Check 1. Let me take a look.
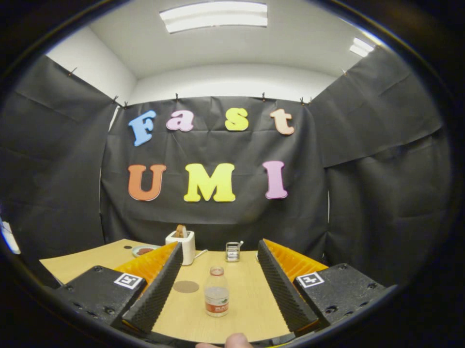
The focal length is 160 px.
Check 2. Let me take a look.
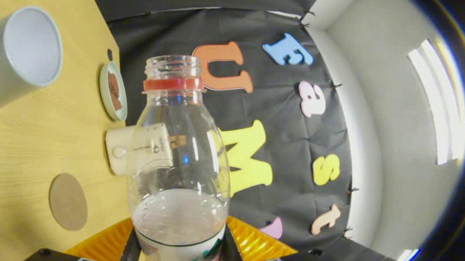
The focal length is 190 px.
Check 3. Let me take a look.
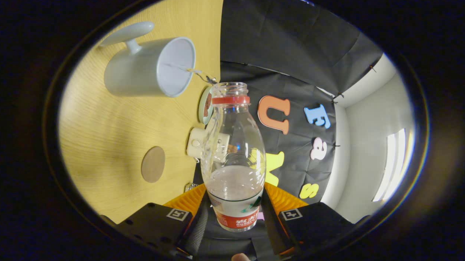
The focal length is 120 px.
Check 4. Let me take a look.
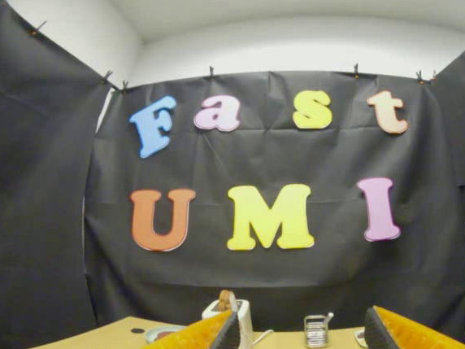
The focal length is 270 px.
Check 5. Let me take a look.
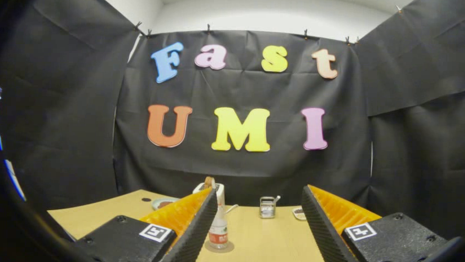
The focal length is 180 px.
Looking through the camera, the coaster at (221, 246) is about 47.7 cm away.
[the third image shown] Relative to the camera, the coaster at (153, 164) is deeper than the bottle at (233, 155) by 16.5 cm.
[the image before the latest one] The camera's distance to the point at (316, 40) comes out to 179.2 cm.
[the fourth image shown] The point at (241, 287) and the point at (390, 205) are 71.1 cm apart.
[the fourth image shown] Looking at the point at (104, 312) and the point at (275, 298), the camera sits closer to the point at (275, 298).
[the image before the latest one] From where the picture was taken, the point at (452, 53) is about 141.2 cm away.
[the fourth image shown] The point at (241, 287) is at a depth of 94.6 cm.
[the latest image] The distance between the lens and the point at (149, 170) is 110.4 cm.
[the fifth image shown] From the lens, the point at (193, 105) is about 119.1 cm away.
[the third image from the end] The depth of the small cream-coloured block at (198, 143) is 45.6 cm.
